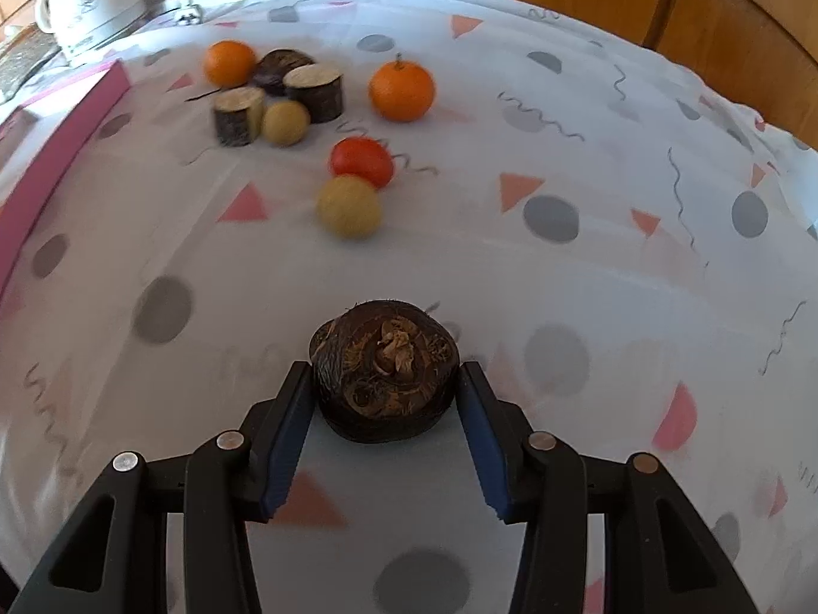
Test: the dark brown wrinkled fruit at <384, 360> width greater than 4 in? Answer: no
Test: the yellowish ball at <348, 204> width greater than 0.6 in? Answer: yes
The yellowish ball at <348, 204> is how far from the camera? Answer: The camera is 14.8 cm from the yellowish ball at <348, 204>.
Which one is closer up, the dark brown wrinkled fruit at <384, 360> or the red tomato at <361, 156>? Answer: That's the dark brown wrinkled fruit.
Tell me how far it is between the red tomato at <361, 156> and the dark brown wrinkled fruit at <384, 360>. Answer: Just about 9.8 cm.
